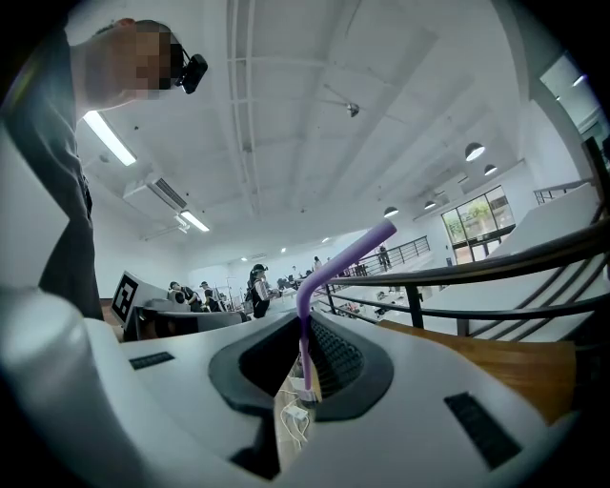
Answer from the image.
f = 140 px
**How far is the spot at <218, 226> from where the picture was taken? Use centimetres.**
about 467.9 cm

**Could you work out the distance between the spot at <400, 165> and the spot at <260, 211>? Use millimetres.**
about 5091 mm

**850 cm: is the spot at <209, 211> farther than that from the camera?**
no

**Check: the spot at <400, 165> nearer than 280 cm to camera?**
no

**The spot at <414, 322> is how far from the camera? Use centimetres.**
about 68.8 cm

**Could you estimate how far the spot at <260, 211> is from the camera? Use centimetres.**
about 467.8 cm

